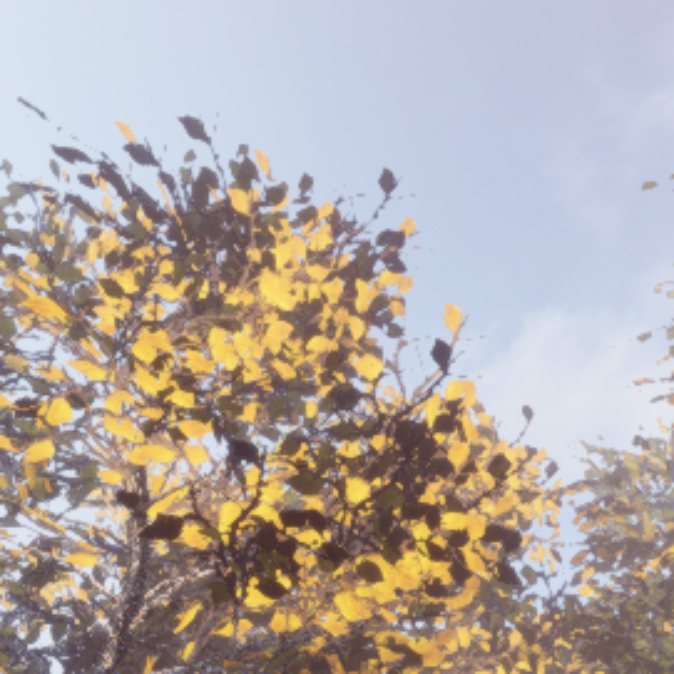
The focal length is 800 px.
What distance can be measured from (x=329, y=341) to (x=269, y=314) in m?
3.79

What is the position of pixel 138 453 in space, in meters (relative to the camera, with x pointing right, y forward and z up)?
(-4.74, 20.51, -3.02)

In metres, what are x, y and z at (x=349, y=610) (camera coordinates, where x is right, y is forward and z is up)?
(0.45, 22.42, -7.95)

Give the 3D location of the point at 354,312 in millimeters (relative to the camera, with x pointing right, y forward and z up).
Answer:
(945, 33254, 846)

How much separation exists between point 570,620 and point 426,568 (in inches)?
952

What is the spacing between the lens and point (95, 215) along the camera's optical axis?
93.8 ft

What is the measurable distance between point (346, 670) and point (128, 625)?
7.05 metres

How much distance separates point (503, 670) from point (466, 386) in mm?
28505

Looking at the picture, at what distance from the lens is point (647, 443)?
65993mm

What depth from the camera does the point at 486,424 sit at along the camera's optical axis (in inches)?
1772

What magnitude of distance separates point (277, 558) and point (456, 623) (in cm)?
2138

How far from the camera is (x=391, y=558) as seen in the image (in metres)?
21.4

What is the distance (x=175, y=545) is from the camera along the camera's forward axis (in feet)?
107

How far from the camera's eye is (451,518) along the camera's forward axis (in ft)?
72.1

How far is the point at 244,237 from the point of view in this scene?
28114 millimetres

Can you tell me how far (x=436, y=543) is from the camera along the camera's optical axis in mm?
22361

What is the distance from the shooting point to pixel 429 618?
2600 centimetres

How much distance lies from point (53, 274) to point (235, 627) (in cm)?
1170
